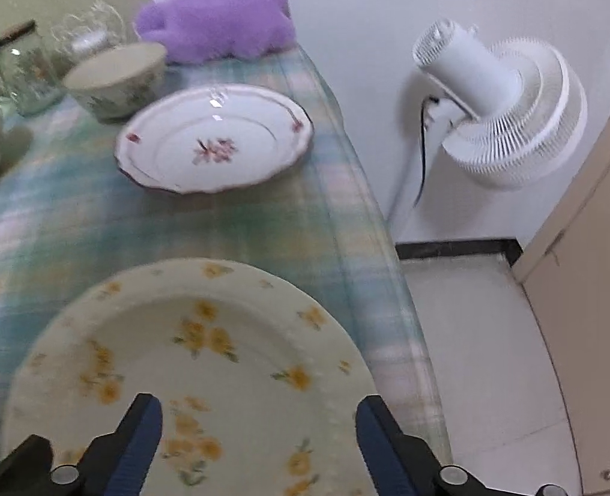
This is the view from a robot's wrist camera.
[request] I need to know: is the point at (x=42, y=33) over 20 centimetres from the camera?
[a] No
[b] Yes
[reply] [b] Yes
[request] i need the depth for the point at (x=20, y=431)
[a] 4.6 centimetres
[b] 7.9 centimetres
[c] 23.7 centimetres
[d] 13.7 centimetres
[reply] [d] 13.7 centimetres
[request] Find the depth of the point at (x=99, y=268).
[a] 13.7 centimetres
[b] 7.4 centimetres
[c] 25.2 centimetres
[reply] [c] 25.2 centimetres
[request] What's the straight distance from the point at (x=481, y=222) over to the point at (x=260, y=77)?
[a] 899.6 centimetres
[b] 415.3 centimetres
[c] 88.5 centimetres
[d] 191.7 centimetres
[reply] [c] 88.5 centimetres
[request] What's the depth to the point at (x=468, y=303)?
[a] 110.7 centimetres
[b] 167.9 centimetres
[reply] [a] 110.7 centimetres
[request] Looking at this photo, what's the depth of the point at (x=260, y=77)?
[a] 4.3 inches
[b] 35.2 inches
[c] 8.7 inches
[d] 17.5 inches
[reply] [d] 17.5 inches
